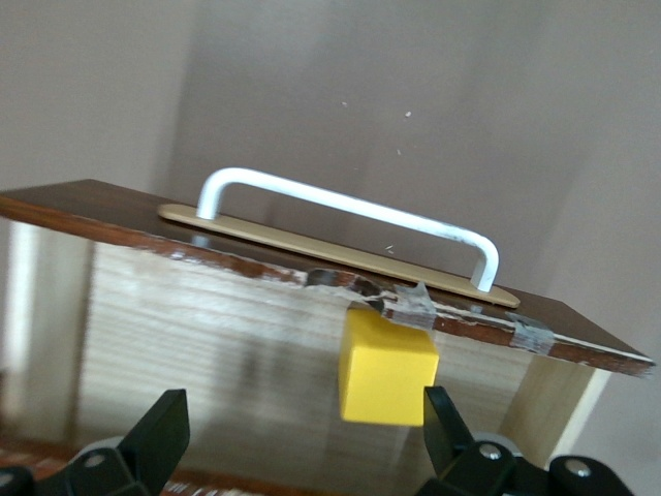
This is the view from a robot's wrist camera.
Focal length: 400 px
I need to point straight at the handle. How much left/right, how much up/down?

right: 9.4 centimetres / up: 4.2 centimetres

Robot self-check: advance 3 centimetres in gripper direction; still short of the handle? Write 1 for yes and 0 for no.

1

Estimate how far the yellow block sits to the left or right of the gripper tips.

right: 4.1 centimetres

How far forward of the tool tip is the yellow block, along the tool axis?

4.6 centimetres

